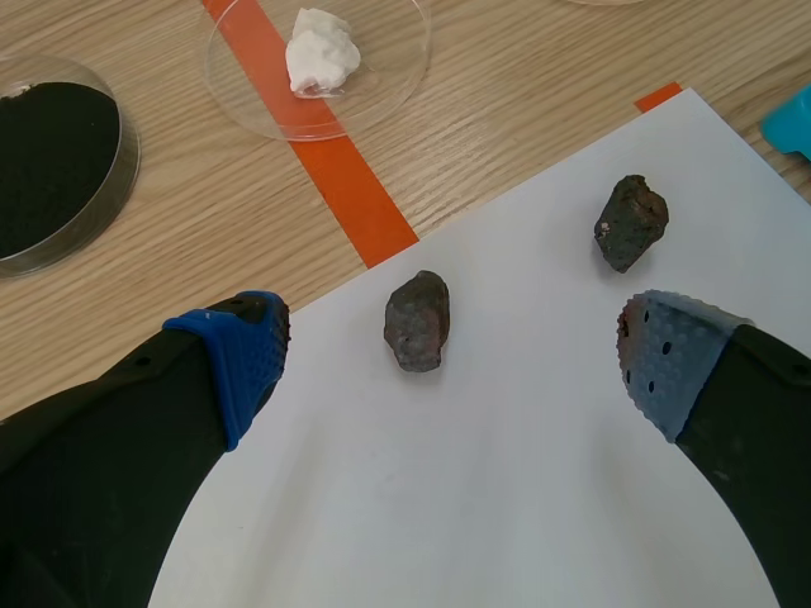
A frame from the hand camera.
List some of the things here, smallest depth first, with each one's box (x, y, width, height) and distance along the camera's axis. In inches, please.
1. blue plastic object: [617, 290, 134, 152]; 3.8 in
2. blue plastic object: [163, 291, 126, 160]; 3.9 in
3. dark brown rock: [384, 271, 66, 101]; 5.4 in
4. white paper sheet: [151, 91, 660, 517]; 5.6 in
5. dark brown rock: [594, 176, 75, 96]; 5.7 in
6. orange tape strip: [205, 0, 213, 267]; 6.8 in
7. white crumpled tissue: [285, 9, 76, 89]; 7.1 in
8. orange tape strip: [635, 82, 48, 31]; 7.2 in
9. black powder: [0, 82, 119, 176]; 7.3 in
10. clear petri dish: [0, 56, 141, 221]; 7.9 in
11. clear petri dish: [200, 0, 231, 141]; 8.0 in

